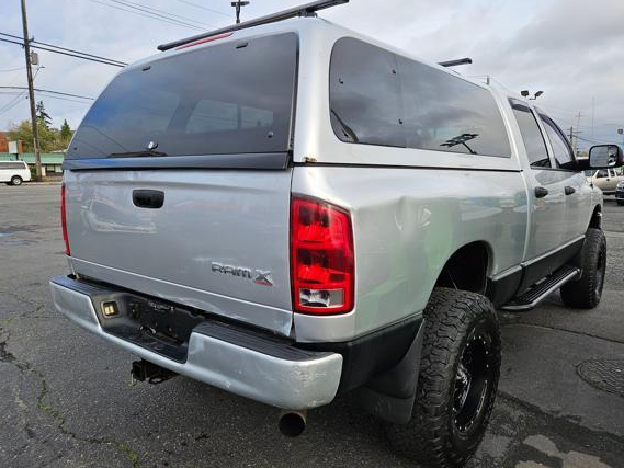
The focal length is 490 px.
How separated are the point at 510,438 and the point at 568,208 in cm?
216

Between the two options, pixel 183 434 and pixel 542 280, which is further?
pixel 542 280

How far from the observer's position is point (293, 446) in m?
2.58

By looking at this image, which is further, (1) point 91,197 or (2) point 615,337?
(2) point 615,337

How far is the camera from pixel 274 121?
1.93m

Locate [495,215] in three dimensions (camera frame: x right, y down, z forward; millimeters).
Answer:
(1018, -104, 2736)

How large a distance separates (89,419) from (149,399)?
1.19 feet

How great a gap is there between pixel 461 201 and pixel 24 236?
9.54 meters

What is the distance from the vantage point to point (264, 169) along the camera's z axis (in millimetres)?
1847

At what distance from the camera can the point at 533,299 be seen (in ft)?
11.2

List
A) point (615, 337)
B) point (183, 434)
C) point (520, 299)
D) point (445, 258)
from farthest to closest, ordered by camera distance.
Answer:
point (615, 337) → point (520, 299) → point (183, 434) → point (445, 258)

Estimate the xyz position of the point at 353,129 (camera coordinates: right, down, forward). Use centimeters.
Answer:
(17, -42, 199)

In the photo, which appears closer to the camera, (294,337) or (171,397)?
(294,337)

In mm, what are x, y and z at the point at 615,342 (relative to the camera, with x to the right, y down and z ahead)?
(2533, 906, 4099)

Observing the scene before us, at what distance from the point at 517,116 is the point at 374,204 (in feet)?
7.27

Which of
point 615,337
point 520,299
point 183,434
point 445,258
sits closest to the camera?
point 445,258

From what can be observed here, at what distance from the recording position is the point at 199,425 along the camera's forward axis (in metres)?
2.76

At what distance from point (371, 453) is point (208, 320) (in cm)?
114

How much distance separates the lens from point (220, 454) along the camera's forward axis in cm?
250

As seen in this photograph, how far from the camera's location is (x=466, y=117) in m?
2.91

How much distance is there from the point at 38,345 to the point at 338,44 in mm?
3418

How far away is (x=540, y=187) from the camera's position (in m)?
3.35

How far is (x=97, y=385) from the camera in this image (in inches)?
128
